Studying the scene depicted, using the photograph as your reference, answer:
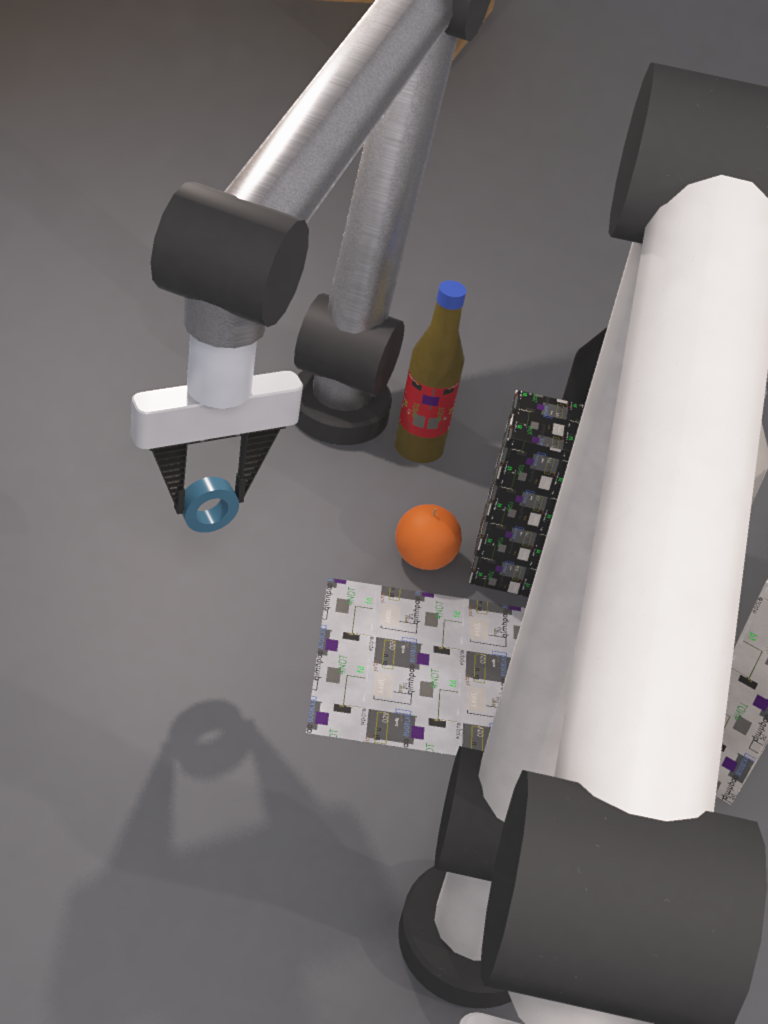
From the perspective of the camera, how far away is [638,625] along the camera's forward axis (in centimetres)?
69.6

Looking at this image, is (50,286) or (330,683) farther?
(50,286)

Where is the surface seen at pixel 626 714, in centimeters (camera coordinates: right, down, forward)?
(11.1, 9.3, 67.9)

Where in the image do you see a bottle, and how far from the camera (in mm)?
(433, 380), 1656 mm

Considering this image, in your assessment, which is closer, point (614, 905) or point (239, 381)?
point (614, 905)

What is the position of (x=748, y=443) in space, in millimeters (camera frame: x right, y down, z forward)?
(184, -35, 745)

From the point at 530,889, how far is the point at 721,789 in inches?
33.95

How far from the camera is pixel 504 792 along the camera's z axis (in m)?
1.11

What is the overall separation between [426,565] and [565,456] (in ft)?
0.70

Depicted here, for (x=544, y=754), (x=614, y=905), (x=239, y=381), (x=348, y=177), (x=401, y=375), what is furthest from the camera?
(x=348, y=177)

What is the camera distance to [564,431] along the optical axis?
1483 millimetres

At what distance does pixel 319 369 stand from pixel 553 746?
73.6 centimetres

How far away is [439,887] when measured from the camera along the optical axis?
4.255ft

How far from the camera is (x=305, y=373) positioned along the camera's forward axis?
1.78m

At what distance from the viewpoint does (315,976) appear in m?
1.26

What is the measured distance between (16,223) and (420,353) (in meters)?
0.65

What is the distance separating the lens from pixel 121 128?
217.4cm

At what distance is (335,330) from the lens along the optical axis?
1.67 meters
